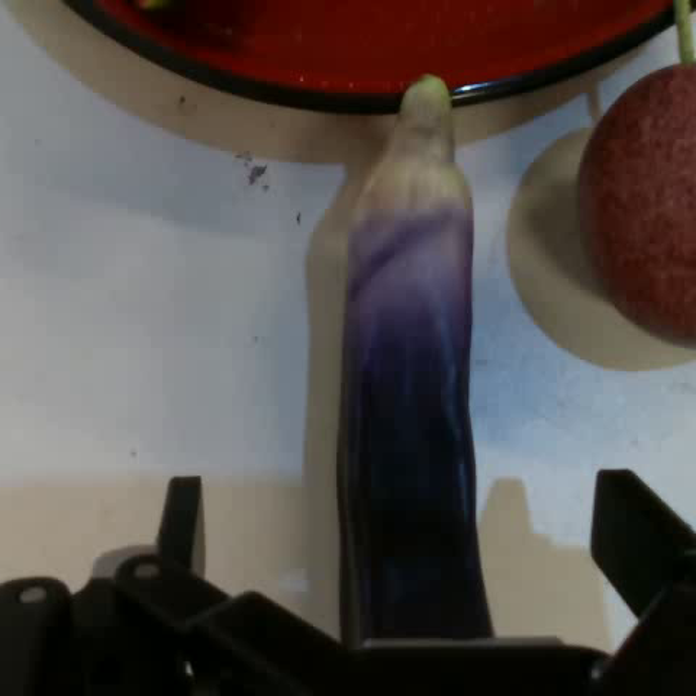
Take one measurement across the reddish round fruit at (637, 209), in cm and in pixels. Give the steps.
Actual span ≈ 5.5 cm
Edges: (637, 83), (637, 321)
Span in pixels = 321 - 83 = 238 px
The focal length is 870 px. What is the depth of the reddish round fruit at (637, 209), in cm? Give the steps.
Depth = focal length × actual span / span in pixels = 870 × 5.5 / 238 = 20.1 cm
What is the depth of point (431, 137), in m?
0.21
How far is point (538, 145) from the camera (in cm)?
25.2
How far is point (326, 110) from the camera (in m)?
0.23
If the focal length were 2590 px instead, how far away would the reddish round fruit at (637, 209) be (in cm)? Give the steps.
Depth = focal length × actual span / span in pixels = 2590 × 5.5 / 238 = 59.9 cm
